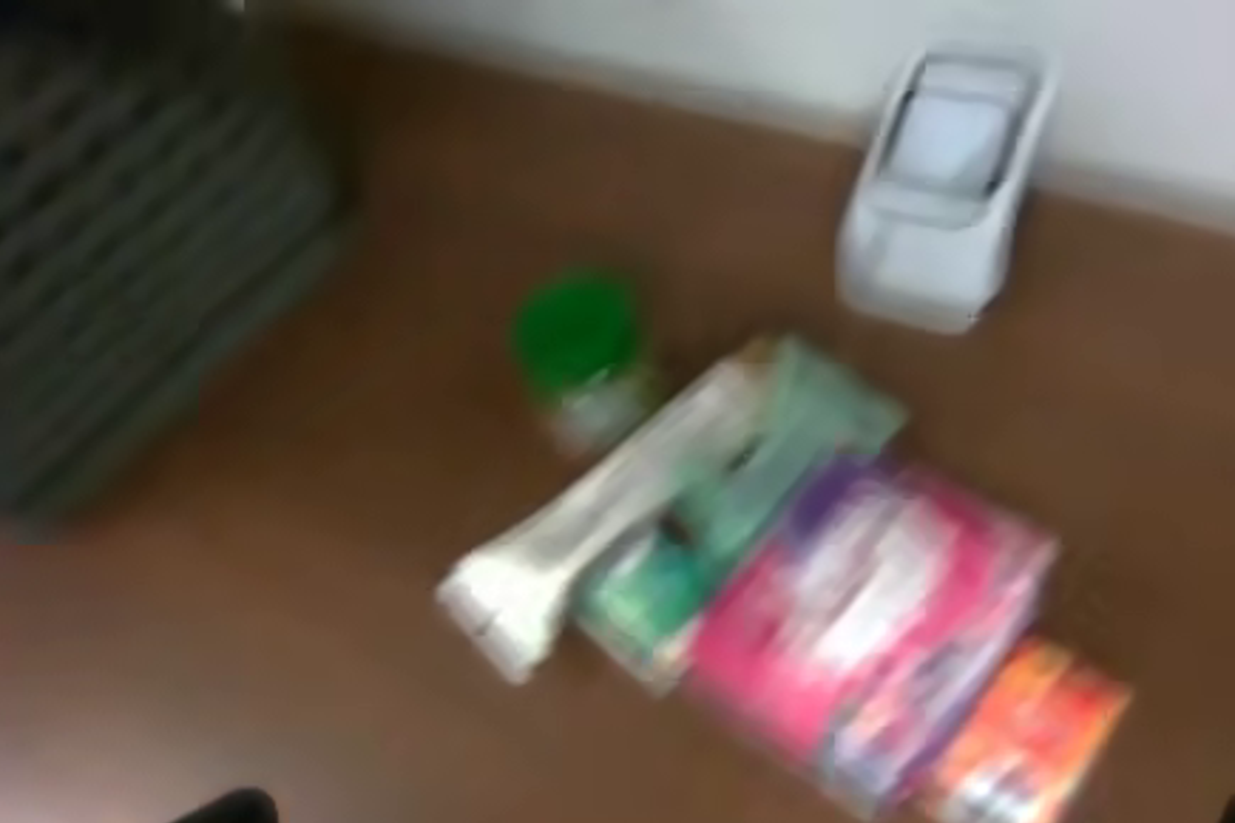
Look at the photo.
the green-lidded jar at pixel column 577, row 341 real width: 3 inches.
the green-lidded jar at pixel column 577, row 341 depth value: 20 inches.
